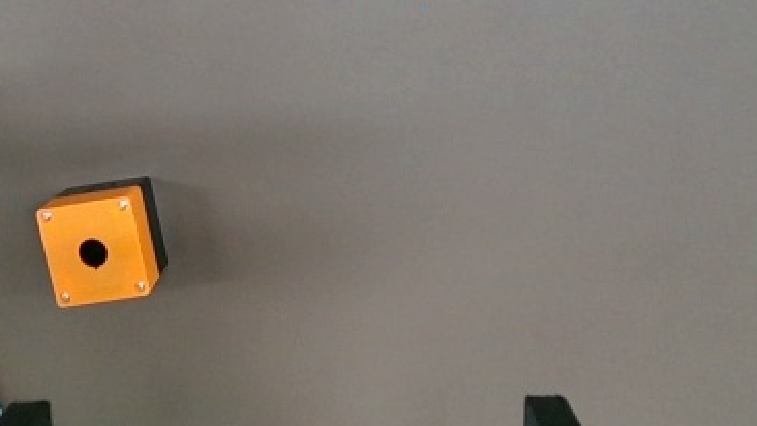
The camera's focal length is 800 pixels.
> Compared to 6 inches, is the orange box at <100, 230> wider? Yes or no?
no
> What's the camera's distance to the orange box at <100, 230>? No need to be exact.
about 23 inches
